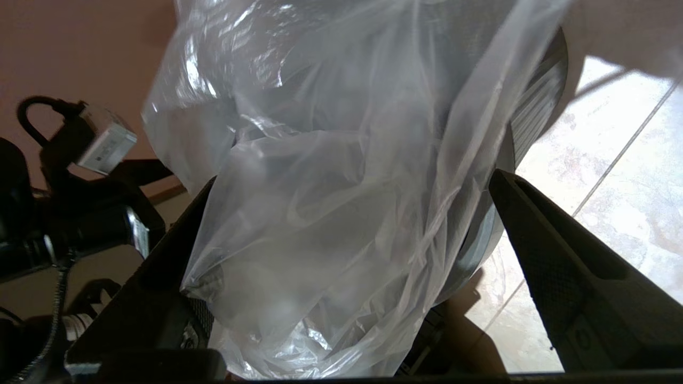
Which is the far one, the surface at x=591, y=139 or the surface at x=51, y=124? Answer: surface at x=51, y=124
Which is the far one, the surface at x=659, y=73 or the surface at x=135, y=34? Answer: surface at x=135, y=34
Which is the far one, the surface at x=626, y=108 or the surface at x=124, y=99? Answer: surface at x=124, y=99
Guess how far the surface at x=662, y=45 is from the lens. [mm] Answer: 282
How far apart are the surface at x=51, y=124 and the surface at x=124, y=99 in real space, point to point? [mm] Answer: 107
